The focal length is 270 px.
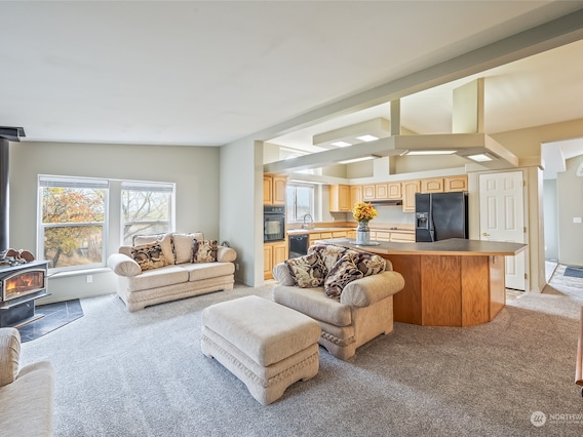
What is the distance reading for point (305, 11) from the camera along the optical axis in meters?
1.69

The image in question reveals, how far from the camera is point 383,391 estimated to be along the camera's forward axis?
202cm

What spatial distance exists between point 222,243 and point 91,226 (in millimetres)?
2192

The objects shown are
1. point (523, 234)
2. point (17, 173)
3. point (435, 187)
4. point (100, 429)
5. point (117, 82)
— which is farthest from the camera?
point (435, 187)

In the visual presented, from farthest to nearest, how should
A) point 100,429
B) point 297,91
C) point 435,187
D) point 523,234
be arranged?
point 435,187
point 523,234
point 297,91
point 100,429

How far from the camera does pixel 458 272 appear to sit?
320cm

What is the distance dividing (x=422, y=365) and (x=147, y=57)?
3.34 metres

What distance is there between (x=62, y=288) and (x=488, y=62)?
574cm

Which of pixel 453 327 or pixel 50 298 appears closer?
pixel 453 327

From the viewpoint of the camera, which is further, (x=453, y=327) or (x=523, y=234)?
(x=523, y=234)

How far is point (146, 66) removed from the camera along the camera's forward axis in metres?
2.11

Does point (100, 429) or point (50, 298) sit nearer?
point (100, 429)

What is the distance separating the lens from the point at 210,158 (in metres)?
5.39

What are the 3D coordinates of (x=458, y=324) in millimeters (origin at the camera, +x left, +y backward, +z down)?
(-1895, -3195, 1214)

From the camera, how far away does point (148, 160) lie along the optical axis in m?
4.70

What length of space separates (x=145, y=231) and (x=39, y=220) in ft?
4.77

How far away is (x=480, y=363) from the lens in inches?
94.9

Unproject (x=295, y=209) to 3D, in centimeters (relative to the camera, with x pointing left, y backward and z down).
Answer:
(-7, -692, -23)

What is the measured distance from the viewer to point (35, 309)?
138 inches

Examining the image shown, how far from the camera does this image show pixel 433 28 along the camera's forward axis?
1.96 m

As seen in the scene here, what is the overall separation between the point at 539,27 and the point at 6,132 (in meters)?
5.35

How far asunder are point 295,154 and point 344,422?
228 inches

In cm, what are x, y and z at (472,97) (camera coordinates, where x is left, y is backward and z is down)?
(-213, -331, -143)
